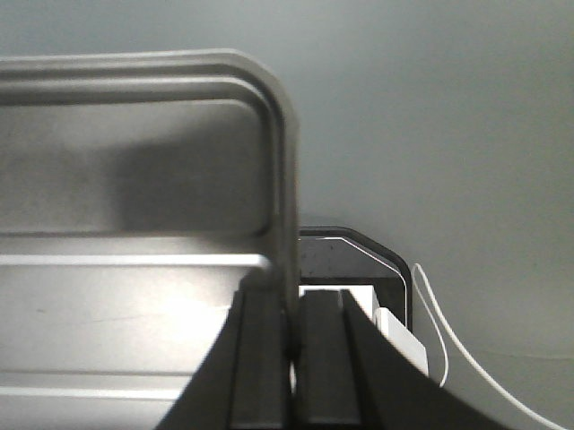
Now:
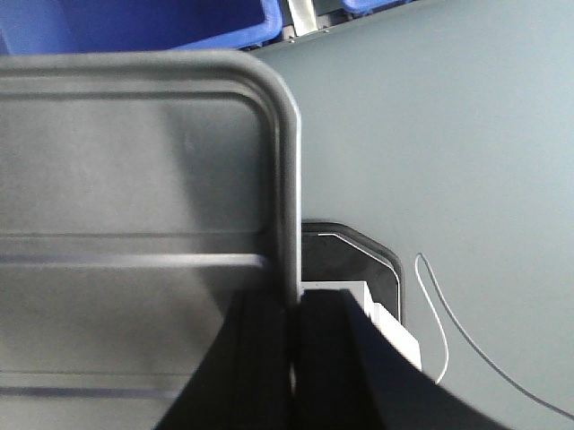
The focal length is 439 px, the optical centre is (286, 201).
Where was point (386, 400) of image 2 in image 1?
on the gripper
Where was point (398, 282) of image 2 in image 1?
[405, 287]
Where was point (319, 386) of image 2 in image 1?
on the gripper
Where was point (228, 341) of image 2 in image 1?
on the gripper
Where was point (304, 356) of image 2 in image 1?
on the gripper
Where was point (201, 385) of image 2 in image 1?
on the gripper
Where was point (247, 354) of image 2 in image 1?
on the gripper
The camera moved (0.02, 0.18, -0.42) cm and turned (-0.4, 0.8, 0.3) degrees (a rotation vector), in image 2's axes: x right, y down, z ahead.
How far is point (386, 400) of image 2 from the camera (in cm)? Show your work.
Same point in image 1: it moves with the camera, so can't triangulate
Depth by eye ≈ 6.9 cm
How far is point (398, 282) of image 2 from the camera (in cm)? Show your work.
Same point in image 1: (405, 287)
Lens distortion: small
With the camera's turn undone = (405, 287) rotated by (0.4, -0.8, -0.3) degrees = (399, 283)
Parallax in x = 399 − 398 = 1 px, too small to triangulate
Depth by eye ≈ 94.6 cm
